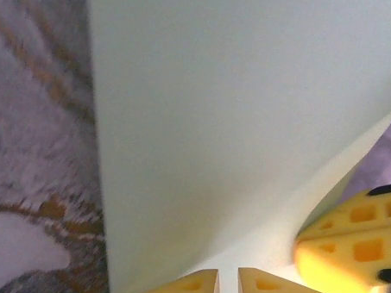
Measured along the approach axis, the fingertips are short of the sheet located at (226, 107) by 2.6 centimetres.
